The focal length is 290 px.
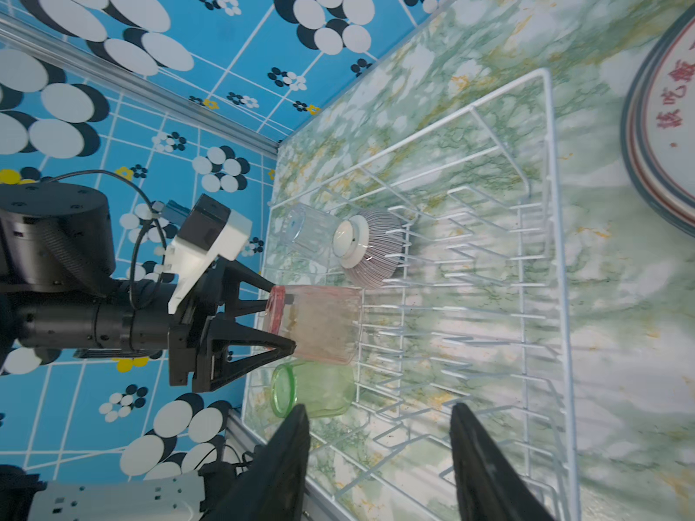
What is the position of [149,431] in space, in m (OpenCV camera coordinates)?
(-0.460, 0.377, 0.752)

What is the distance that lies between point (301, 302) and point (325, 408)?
0.166 meters

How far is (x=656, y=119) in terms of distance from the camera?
181 mm

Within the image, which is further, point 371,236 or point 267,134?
point 267,134

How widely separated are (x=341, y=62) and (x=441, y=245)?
0.469 m

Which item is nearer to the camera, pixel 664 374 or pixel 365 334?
pixel 664 374

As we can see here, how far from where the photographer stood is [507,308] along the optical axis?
0.939 feet

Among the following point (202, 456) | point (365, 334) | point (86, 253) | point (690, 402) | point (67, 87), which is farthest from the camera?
point (202, 456)

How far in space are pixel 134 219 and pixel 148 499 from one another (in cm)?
55.9

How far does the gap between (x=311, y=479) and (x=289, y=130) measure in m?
0.807

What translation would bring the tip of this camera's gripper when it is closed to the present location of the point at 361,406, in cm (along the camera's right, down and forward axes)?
(1.3, 14.7, 32.5)

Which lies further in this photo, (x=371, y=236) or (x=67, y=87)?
(x=67, y=87)

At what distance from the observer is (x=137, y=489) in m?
0.453

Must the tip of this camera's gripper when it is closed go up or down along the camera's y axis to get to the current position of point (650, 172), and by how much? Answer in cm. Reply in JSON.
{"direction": "up", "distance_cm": 10.6}

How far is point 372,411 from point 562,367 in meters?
0.249

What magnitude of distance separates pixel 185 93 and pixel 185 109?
0.041 metres

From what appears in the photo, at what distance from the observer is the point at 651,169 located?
0.178 m

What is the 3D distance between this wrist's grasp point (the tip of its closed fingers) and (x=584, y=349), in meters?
0.235

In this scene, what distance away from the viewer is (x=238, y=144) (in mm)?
909

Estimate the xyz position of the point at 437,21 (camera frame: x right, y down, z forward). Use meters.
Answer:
(0.142, -0.352, 0.434)

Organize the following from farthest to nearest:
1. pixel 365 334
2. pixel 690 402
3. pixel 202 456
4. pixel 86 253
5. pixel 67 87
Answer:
pixel 202 456
pixel 67 87
pixel 365 334
pixel 86 253
pixel 690 402

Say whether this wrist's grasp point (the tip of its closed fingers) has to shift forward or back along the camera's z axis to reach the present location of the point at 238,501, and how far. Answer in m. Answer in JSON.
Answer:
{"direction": "back", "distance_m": 0.033}

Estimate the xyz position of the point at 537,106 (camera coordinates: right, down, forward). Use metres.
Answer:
(0.208, -0.157, 0.291)

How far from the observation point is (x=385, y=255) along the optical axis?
0.375 meters

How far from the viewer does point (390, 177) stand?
18.21 inches

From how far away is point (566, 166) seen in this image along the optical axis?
10.22 inches

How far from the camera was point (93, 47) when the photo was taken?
67.6 cm
